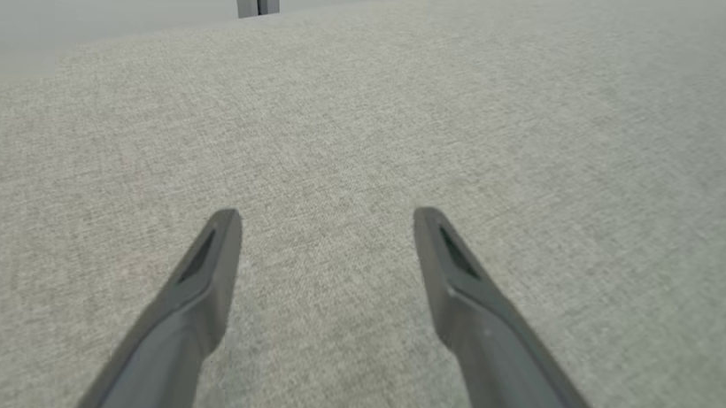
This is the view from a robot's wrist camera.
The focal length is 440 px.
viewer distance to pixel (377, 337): 11.9 cm
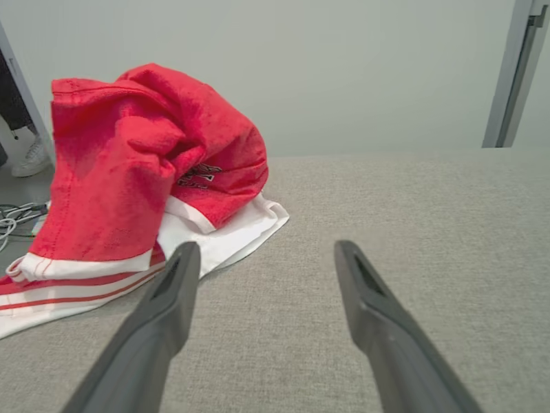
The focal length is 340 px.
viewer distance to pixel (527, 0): 53.2 cm
